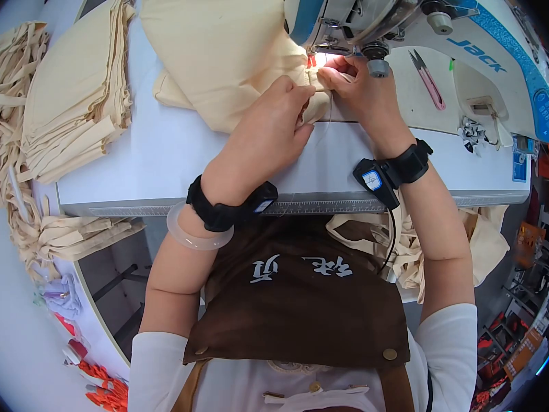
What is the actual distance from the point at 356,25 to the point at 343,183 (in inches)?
7.69

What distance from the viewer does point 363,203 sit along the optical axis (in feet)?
0.924

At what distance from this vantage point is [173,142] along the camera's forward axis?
0.264m

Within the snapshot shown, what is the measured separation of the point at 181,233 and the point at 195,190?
6.2cm

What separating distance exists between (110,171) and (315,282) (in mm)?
358

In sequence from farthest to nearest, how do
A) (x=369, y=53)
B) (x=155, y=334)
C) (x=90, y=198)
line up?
(x=90, y=198), (x=155, y=334), (x=369, y=53)

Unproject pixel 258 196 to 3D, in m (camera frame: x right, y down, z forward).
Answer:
(-0.018, -0.010, 0.226)

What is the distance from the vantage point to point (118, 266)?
114.4cm

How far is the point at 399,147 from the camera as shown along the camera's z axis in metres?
0.192

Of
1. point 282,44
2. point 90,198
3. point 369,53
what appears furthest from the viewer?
point 90,198

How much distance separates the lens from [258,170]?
0.181m

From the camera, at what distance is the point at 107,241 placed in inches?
17.24

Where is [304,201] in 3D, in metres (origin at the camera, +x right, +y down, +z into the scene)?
(0.041, -0.006, 0.282)

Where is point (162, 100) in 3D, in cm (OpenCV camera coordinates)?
(-14.7, -14.0, 22.7)

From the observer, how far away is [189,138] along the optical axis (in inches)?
10.41

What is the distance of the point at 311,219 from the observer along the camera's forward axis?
1.543ft

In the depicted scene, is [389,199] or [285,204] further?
[285,204]

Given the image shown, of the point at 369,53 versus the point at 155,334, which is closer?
the point at 369,53

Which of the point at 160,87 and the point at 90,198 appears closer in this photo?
the point at 160,87

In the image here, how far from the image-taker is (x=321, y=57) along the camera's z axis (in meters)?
0.220

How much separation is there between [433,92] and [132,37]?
20.02 inches

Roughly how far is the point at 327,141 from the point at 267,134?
0.110 metres

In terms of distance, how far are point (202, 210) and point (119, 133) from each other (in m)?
0.222
